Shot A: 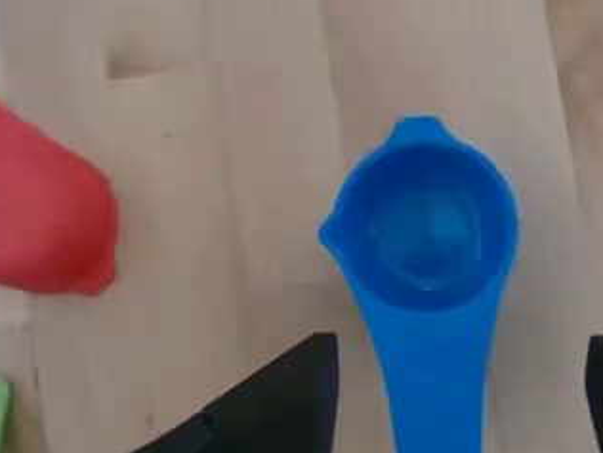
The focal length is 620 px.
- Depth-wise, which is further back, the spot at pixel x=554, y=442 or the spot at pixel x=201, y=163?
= spot at pixel x=201, y=163
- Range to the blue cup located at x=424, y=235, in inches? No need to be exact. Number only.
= 8
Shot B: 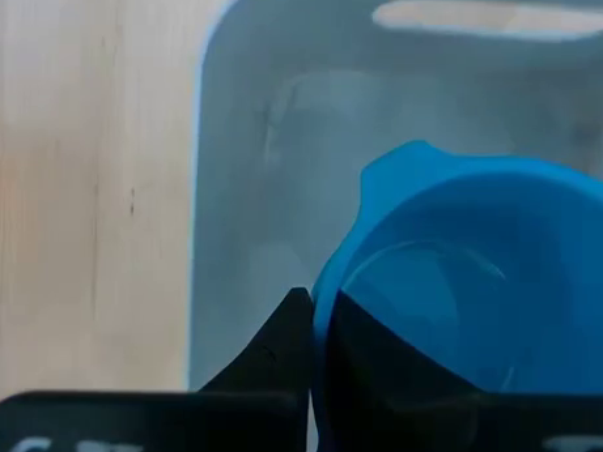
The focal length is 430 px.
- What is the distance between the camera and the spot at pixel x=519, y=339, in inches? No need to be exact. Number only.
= 5
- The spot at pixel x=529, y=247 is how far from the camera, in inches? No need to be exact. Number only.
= 5
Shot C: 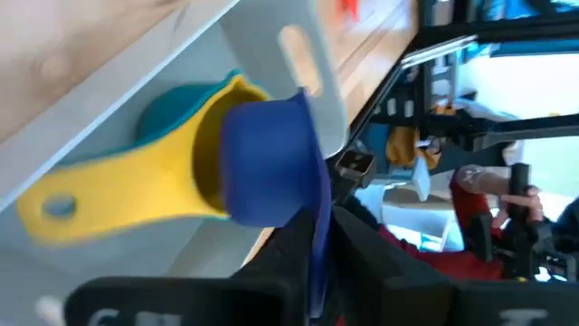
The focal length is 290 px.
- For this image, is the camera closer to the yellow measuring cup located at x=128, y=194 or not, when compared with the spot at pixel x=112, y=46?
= Yep.
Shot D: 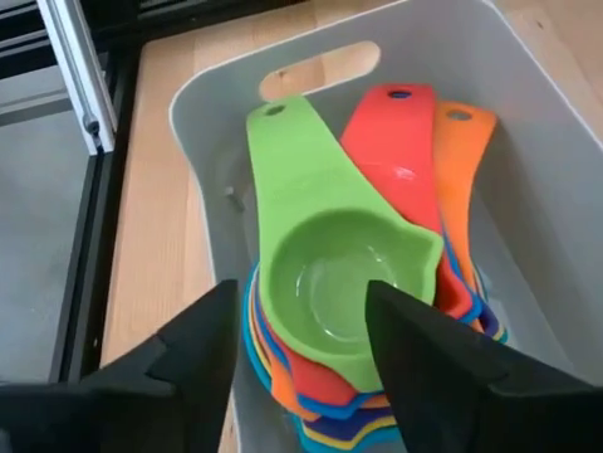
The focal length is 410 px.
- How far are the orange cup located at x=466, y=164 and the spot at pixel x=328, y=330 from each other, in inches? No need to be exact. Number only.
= 3
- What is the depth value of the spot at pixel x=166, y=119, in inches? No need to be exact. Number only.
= 11
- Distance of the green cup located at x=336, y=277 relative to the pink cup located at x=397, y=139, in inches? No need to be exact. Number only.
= 2
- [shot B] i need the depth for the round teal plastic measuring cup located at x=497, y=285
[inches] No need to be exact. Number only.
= 6
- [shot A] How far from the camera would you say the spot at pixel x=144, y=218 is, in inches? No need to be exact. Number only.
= 10
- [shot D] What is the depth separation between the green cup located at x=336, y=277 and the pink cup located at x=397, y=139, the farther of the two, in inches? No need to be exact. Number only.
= 1
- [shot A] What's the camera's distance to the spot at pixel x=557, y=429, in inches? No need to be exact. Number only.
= 8
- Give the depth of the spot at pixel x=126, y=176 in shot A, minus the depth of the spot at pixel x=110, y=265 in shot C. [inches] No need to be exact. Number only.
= 3
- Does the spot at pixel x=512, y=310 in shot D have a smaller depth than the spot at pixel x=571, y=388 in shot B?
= Nope.
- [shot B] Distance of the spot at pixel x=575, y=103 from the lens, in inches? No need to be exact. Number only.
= 7
